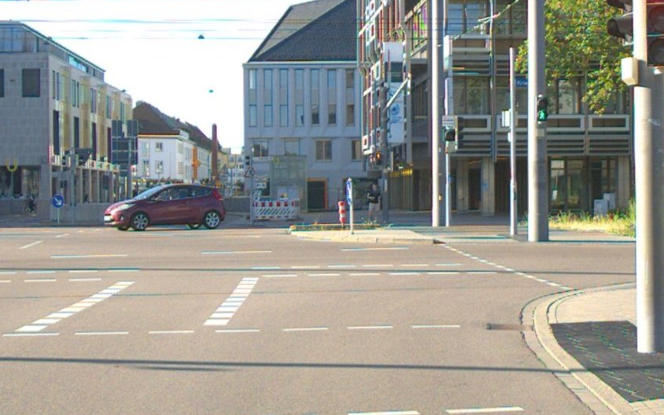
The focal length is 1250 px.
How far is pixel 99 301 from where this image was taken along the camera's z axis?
16.3 metres

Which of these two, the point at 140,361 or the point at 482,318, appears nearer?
the point at 140,361

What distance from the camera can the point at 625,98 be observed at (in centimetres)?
6732

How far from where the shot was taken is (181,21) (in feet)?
112

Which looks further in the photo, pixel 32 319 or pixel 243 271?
pixel 243 271

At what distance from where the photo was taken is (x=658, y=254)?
25.2 metres

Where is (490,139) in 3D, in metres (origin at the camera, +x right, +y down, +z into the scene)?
(8.45, -3.46, 66.44)

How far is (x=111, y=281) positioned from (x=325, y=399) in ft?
36.6

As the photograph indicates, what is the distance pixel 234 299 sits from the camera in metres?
16.5

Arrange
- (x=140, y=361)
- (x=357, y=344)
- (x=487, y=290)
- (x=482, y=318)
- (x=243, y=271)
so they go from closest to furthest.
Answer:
(x=140, y=361) < (x=357, y=344) < (x=482, y=318) < (x=487, y=290) < (x=243, y=271)

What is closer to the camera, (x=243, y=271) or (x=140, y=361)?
(x=140, y=361)

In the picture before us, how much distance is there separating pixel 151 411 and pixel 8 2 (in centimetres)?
3012

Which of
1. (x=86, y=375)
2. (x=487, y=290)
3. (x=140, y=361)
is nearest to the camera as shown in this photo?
(x=86, y=375)

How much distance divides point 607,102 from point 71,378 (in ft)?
216

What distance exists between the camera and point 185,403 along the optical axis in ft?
28.6

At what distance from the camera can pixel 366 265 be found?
2266 centimetres

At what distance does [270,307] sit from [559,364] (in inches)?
212

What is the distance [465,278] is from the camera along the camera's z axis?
1957 centimetres

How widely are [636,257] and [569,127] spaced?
4235 centimetres

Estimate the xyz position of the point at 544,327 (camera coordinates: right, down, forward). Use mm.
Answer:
(2272, 1223, 13306)

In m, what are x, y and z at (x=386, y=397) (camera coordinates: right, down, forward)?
(0.39, 1.29, 8.95)

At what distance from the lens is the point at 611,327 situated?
42.8ft

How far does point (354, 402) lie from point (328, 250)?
1796cm
